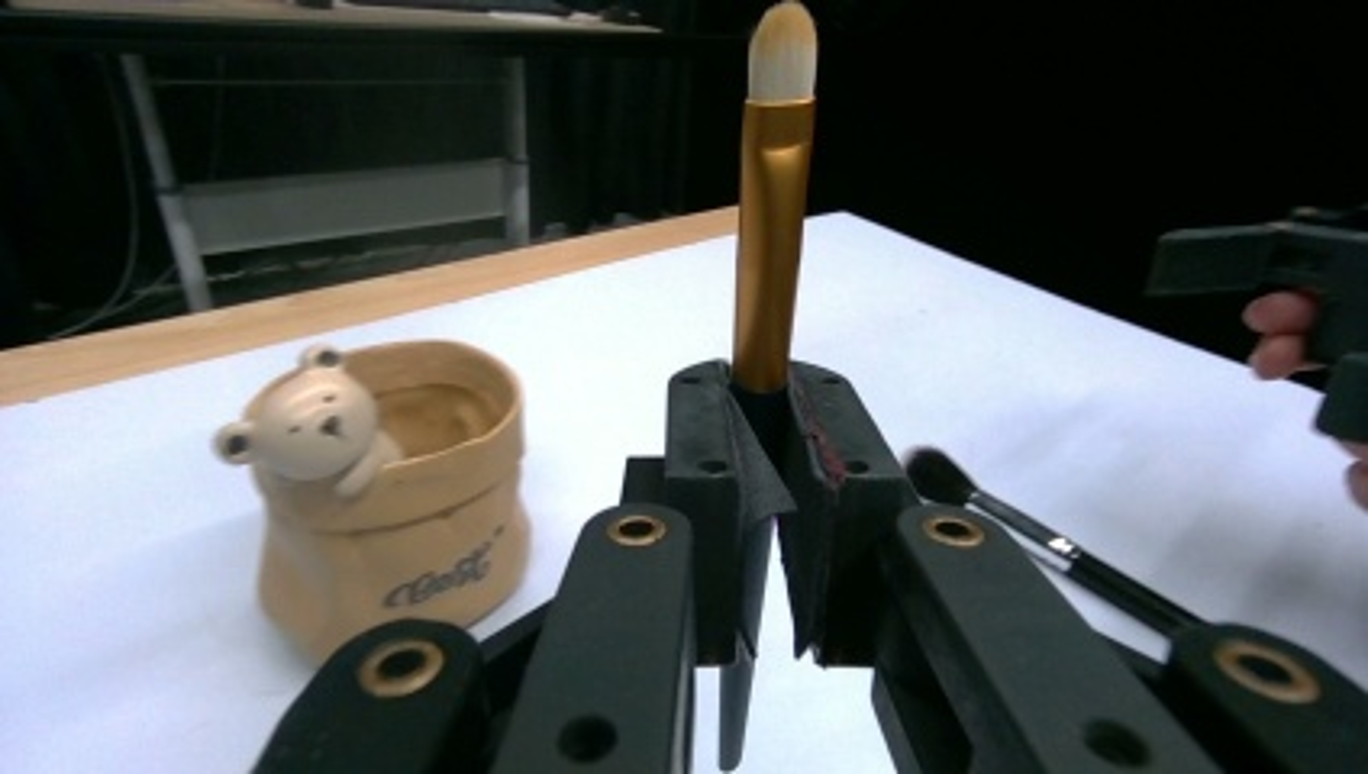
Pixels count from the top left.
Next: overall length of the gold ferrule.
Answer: 4.1 cm.
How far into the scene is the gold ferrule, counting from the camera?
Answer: 8.8 cm.
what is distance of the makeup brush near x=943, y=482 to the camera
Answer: 30.8 cm.
